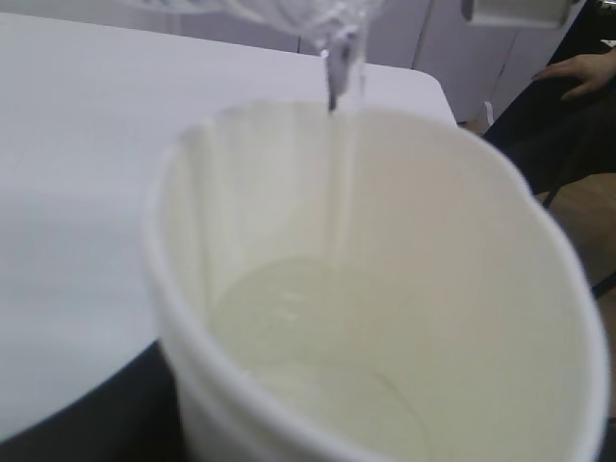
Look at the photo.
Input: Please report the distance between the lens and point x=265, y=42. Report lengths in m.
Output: Approximately 1.167m
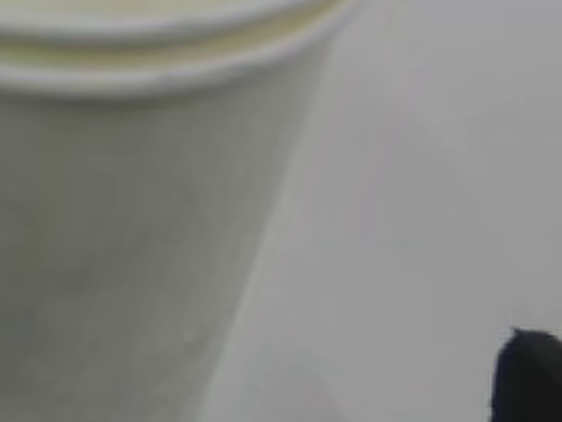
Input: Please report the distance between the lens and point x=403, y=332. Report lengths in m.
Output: Approximately 0.189m
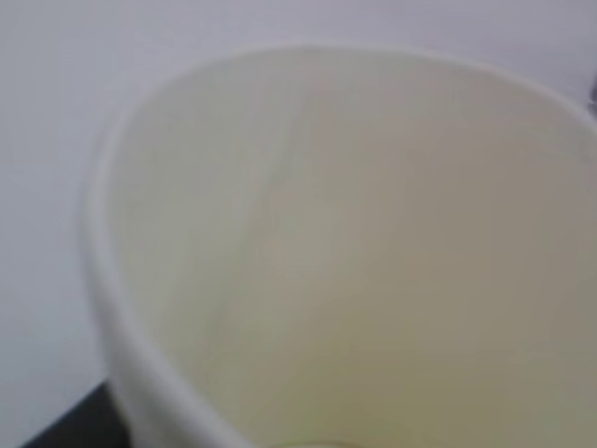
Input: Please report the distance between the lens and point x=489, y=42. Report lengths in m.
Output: Approximately 0.461m
